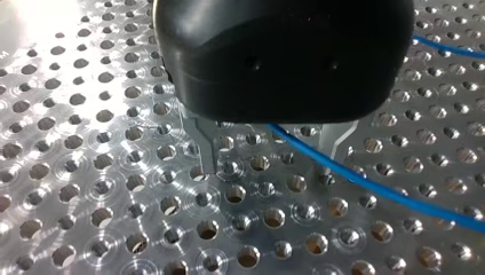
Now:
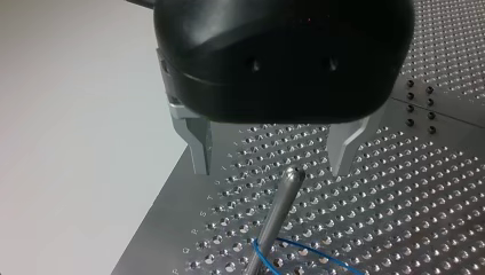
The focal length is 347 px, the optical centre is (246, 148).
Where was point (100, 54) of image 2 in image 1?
out of view
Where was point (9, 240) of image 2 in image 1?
out of view
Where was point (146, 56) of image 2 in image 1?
out of view
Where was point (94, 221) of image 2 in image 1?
out of view
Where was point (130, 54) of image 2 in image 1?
out of view
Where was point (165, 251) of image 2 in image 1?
out of view
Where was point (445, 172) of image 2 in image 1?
out of view
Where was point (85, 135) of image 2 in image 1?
out of view
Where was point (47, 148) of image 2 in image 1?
out of view
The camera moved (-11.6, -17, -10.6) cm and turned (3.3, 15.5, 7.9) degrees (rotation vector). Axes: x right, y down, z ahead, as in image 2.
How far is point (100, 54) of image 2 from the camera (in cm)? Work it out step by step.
In image 1: out of view, so can't triangulate
Depth ≈ 49.7 cm
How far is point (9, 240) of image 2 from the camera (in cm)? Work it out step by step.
In image 1: out of view, so can't triangulate
Depth ≈ 30.7 cm
